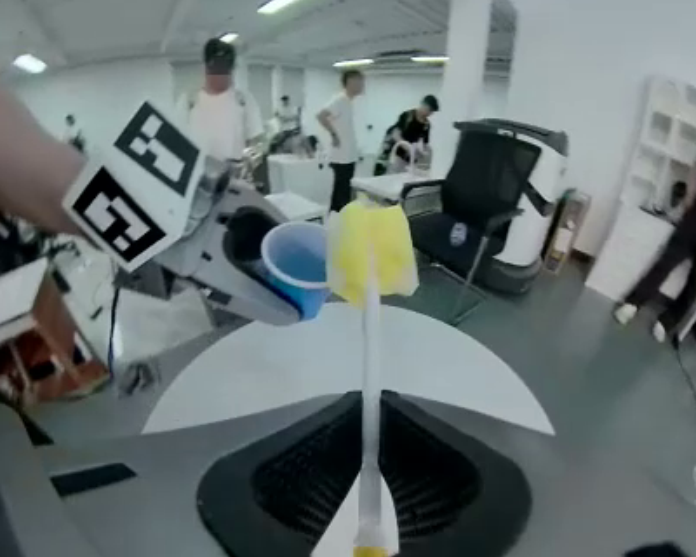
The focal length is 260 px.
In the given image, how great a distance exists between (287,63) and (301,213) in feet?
18.898

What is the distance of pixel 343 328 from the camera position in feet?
1.375

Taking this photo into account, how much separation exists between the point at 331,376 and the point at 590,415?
1.410 m

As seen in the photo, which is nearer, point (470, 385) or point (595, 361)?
point (470, 385)

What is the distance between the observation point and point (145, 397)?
0.966 metres

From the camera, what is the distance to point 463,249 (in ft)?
3.870

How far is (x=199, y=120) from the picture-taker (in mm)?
1249

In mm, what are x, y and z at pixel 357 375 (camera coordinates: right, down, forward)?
(12, 132, 348)

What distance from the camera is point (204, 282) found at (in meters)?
0.174

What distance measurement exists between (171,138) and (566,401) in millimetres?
1601

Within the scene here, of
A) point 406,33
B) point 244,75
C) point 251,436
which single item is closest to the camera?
point 251,436

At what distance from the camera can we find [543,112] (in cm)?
181.9

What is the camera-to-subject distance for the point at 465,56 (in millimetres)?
1472

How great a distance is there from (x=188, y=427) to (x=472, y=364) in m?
0.388

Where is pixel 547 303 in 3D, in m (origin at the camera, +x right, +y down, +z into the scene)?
(1.392, 0.194, 1.545)

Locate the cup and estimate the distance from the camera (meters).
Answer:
[300,263], 0.242 meters

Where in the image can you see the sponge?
(369,253)

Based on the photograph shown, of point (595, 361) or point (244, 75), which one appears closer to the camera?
point (595, 361)

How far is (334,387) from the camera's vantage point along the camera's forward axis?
1.091 feet
